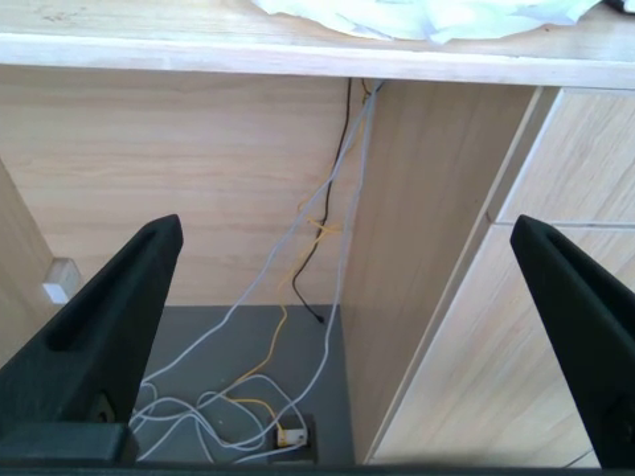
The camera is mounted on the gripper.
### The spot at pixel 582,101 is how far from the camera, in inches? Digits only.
11.9

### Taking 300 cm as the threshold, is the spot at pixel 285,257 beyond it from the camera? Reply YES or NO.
NO

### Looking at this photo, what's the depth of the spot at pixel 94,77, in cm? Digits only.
79.5

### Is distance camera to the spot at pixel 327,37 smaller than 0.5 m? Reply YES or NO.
YES

